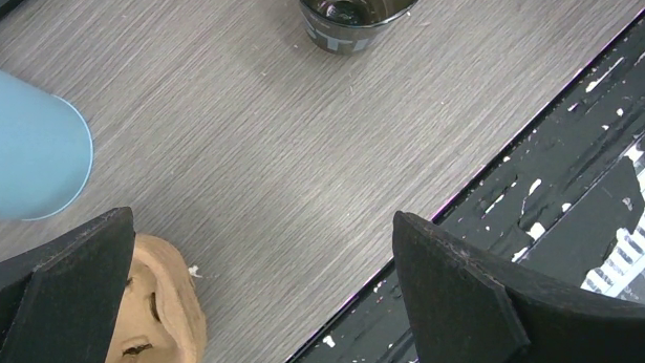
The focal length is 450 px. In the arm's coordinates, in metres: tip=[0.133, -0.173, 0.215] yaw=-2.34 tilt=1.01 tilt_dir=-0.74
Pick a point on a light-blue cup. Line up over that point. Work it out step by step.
Light-blue cup: at (8, 173)
Going straight down, the gripper lands at: (279, 223)
Error right in the picture ≈ -0.158 m
Error up in the picture ≈ 0.029 m
Picture right, in the arm's axes = (cos(yaw), sin(yaw)) = (cos(-2.34), sin(-2.34)) = (-0.696, -0.718)
Picture up, in the arm's axes = (-sin(yaw), cos(yaw)) = (0.718, -0.696)
Move = error right × picture right + error up × picture up = -0.158 × (-0.696, -0.718) + 0.029 × (0.718, -0.696) = (0.131, 0.093) m
Target = tip + move = (0.133, -0.173) + (0.131, 0.093) = (0.264, -0.080) m
Length of the move = √(0.131² + 0.093²) = 0.161 m
Lined up to begin with (within 0.02 m)? 0.161 ≥ 0.02, so no
